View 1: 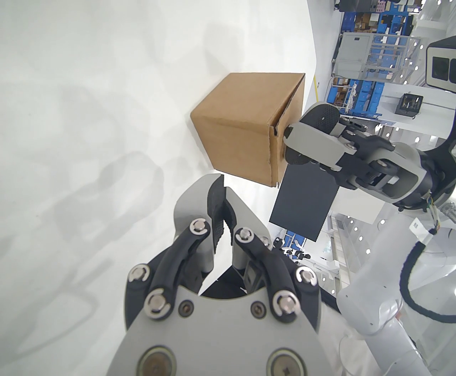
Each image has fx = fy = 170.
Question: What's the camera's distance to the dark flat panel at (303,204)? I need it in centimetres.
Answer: 107.9 cm

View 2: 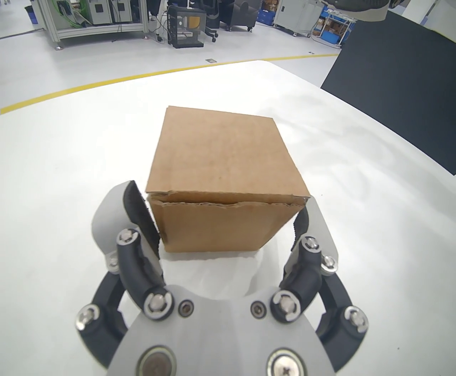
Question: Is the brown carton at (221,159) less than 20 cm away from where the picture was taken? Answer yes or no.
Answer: Yes

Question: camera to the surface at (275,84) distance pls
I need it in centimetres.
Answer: 38.5 cm

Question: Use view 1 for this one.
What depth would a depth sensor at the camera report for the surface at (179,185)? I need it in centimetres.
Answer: 18.5 cm

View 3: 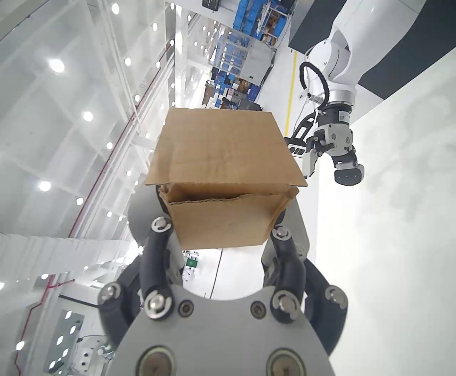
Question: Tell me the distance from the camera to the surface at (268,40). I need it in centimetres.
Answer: 576.5 cm

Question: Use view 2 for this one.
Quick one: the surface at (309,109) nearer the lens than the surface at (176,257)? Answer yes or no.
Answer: No

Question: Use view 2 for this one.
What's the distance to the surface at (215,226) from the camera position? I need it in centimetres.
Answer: 10.7 cm

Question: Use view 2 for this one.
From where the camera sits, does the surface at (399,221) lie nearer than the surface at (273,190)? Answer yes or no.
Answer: No

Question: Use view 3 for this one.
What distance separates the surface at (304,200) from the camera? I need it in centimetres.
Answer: 176.9 cm

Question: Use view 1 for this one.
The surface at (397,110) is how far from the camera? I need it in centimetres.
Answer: 548.8 cm

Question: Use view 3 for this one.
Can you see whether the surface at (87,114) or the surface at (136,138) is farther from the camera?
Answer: The surface at (136,138)

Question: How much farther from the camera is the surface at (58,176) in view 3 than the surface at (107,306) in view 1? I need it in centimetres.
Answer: 376.8 cm

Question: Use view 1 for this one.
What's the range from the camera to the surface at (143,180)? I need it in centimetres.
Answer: 14.5 cm

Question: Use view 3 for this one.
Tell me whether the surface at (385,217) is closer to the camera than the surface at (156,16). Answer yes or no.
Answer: Yes

